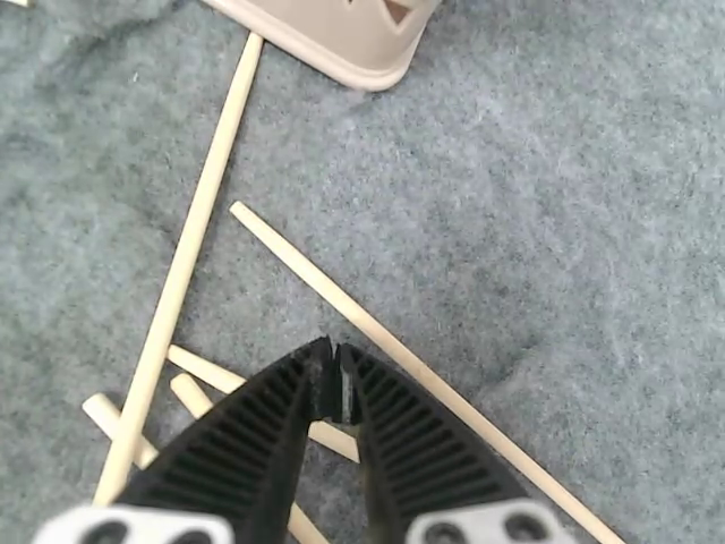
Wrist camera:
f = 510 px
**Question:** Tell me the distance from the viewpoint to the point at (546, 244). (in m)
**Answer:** 0.194 m or so.

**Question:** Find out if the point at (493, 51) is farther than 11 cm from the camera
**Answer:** yes

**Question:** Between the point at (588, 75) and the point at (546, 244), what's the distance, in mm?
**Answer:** They're about 82 mm apart.

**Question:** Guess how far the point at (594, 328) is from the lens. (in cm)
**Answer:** Roughly 19.3 cm.

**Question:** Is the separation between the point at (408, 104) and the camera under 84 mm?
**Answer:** no

